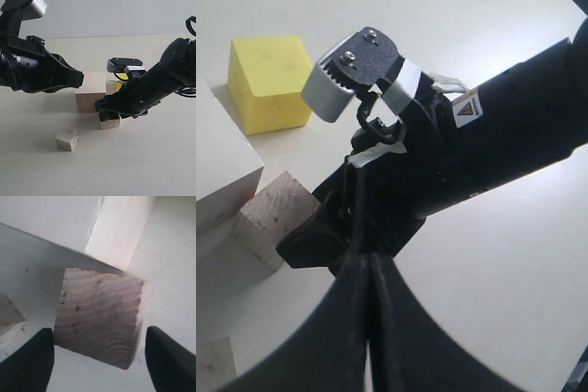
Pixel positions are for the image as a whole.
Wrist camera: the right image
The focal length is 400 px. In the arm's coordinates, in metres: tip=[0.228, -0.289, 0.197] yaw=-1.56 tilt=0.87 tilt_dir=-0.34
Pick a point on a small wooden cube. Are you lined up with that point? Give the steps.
Small wooden cube: at (199, 363)
Where the gripper would land if lowered straight down: (262, 336)
Offset right in the image ≈ -0.041 m
Offset up in the image ≈ -0.019 m
Image right, in the arm's axes = (cos(yaw), sin(yaw)) = (cos(-1.56), sin(-1.56)) = (0.011, -1.000)
Image up, in the arm's axes = (-sin(yaw), cos(yaw)) = (1.000, 0.011)
Move = offset right * image right + offset up * image up = -0.041 * (0.011, -1.000) + (-0.019) * (1.000, 0.011) = (-0.019, 0.041) m
Goal = tip + move = (0.228, -0.289) + (-0.019, 0.041) = (0.209, -0.248) m
Distance to move = sqrt((-0.019)^2 + 0.041^2) = 0.045 m
Lined up (within 0.02 m)? 0.045 >= 0.02, so no
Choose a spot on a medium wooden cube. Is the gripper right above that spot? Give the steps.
Medium wooden cube: at (273, 215)
Where the gripper would land if lowered straight down: (262, 336)
Offset right in the image ≈ -0.008 m (measured in the arm's xy plane; from this camera angle, the point appears right of the landing spot)
Offset up in the image ≈ 0.077 m
Image right, in the arm's axes = (cos(yaw), sin(yaw)) = (cos(-1.56), sin(-1.56)) = (0.011, -1.000)
Image up, in the arm's axes = (-sin(yaw), cos(yaw)) = (1.000, 0.011)
Move = offset right * image right + offset up * image up = -0.008 * (0.011, -1.000) + 0.077 * (1.000, 0.011) = (0.077, 0.009) m
Goal = tip + move = (0.228, -0.289) + (0.077, 0.009) = (0.305, -0.280) m
Distance to move = sqrt(0.077^2 + 0.009^2) = 0.078 m
Lined up (within 0.02 m)? 0.078 >= 0.02, so no
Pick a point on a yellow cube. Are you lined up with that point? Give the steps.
Yellow cube: at (269, 82)
Where the gripper would land if lowered straight down: (262, 336)
Offset right in the image ≈ -0.023 m
Offset up in the image ≈ 0.190 m
Image right, in the arm's axes = (cos(yaw), sin(yaw)) = (cos(-1.56), sin(-1.56)) = (0.011, -1.000)
Image up, in the arm's axes = (-sin(yaw), cos(yaw)) = (1.000, 0.011)
Move = offset right * image right + offset up * image up = -0.023 * (0.011, -1.000) + 0.190 * (1.000, 0.011) = (0.190, 0.025) m
Goal = tip + move = (0.228, -0.289) + (0.190, 0.025) = (0.418, -0.264) m
Distance to move = sqrt(0.190^2 + 0.025^2) = 0.192 m
Lined up (within 0.02 m)? 0.192 >= 0.02, so no
